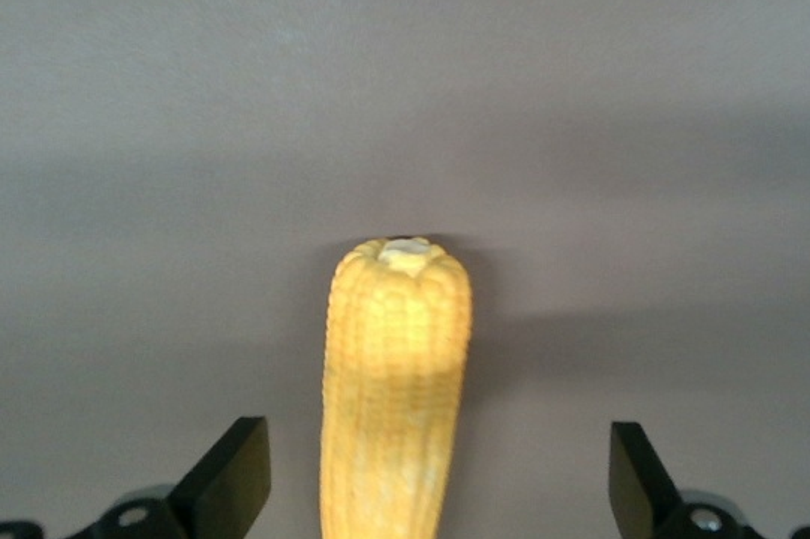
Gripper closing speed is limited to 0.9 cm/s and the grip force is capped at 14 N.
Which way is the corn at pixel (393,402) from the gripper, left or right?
Left!

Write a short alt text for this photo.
A yellow ear of corn lies on a plain grey surface between two dark gripper fingers.

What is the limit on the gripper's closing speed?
0.9 cm/s

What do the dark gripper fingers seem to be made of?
Black plastic or metal

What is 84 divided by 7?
84 divided by 7 is 12.

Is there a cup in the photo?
No

